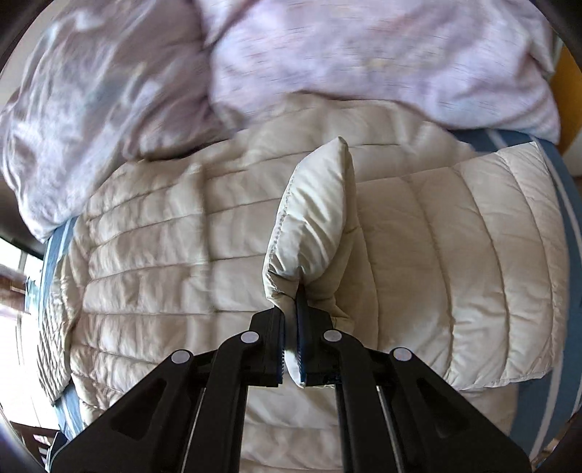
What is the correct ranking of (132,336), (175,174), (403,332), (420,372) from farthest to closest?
(175,174) → (132,336) → (403,332) → (420,372)

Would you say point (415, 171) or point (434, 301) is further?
point (415, 171)

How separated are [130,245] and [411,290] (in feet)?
0.80

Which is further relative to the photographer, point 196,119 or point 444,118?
point 196,119

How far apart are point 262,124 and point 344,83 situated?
9.0cm

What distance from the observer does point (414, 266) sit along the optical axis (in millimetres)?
125

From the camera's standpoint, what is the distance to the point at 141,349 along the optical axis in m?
0.14

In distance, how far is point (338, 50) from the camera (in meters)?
0.14

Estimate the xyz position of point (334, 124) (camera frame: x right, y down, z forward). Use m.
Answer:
(0.039, -0.096, 0.174)

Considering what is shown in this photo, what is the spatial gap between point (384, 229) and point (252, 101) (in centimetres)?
18.3

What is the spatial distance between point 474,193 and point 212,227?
219 mm

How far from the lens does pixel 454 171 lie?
0.481 ft

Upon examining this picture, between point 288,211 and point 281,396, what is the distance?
0.11 metres

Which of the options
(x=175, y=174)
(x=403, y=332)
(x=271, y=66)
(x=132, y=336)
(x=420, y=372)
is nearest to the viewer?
(x=420, y=372)

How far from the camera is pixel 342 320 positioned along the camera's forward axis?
114mm

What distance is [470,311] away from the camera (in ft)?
0.35

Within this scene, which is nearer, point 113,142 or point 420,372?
point 420,372

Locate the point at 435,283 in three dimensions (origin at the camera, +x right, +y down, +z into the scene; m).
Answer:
(0.094, 0.031, 0.119)

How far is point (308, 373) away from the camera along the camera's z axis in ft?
0.20

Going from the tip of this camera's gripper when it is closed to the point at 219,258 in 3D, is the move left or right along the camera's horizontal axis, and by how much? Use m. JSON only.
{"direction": "left", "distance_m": 0.053}

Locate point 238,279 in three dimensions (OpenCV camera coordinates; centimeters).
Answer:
(-3.6, 3.1, 15.3)

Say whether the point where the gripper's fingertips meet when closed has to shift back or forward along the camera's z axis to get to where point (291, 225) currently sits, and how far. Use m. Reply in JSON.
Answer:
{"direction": "back", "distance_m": 0.026}

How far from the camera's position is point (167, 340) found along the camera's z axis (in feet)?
0.45

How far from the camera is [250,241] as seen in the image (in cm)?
16.4

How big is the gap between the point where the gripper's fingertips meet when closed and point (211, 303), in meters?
0.06

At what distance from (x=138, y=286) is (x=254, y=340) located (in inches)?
5.93

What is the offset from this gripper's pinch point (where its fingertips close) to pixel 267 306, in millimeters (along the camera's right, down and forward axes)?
(-15, 10, 12)
